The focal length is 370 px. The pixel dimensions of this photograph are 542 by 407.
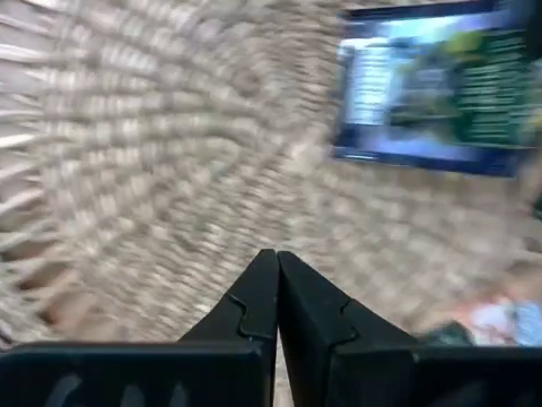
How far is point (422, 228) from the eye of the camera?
184 millimetres

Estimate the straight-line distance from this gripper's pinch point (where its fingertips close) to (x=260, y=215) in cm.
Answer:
7.2

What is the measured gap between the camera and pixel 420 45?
0.170m

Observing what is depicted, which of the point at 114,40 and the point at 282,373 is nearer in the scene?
the point at 114,40

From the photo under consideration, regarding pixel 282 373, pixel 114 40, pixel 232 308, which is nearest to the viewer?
pixel 232 308

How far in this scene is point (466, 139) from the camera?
176 mm

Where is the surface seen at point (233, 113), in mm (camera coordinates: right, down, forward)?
(-18, -42, 172)

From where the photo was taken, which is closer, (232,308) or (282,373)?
(232,308)

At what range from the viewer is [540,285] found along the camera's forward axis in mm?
189

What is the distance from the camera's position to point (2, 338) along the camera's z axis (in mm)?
180

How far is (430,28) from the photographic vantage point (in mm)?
169

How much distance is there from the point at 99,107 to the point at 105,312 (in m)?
0.103

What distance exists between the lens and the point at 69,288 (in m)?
0.180

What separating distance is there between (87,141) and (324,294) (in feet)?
0.476

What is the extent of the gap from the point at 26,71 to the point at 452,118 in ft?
0.660

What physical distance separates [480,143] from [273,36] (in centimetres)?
10.9

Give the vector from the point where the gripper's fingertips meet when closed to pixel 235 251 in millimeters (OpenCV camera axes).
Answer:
(-21, 4, 72)

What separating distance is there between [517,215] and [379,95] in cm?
9.0

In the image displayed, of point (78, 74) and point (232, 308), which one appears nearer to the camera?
point (232, 308)

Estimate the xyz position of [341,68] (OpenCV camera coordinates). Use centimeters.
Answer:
(3.2, -6.2, 17.1)

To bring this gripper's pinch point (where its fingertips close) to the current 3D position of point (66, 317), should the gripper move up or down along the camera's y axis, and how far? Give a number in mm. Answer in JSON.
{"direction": "down", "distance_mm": 39}

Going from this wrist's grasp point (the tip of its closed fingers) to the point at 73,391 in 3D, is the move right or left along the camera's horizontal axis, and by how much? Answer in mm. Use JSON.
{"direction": "left", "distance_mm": 22}

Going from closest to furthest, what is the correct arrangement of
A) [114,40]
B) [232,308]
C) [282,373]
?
[232,308] < [114,40] < [282,373]

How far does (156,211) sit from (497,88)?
170 mm

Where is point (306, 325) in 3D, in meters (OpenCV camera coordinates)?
(0.007, 0.024, 0.072)

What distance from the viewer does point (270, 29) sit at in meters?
0.167

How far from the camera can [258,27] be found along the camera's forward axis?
16.7 centimetres
